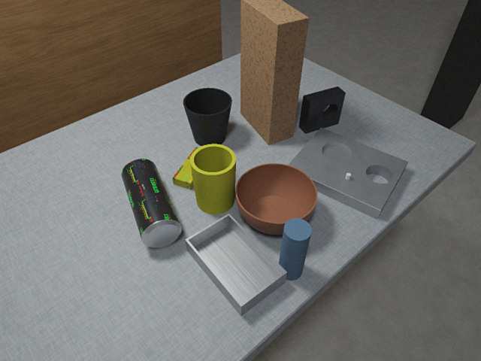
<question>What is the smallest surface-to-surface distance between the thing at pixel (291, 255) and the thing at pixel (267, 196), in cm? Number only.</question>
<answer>2.0</answer>
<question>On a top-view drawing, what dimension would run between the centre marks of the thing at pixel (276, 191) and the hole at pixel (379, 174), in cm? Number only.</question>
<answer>17.8</answer>
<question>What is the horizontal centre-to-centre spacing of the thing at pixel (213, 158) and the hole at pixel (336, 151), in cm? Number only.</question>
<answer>21.4</answer>
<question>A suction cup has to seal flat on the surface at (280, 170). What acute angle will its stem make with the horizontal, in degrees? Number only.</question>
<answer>6</answer>
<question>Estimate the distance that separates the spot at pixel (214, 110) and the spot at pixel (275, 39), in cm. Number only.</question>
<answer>18.7</answer>
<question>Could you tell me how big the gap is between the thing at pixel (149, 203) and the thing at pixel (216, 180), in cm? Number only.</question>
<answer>3.7</answer>
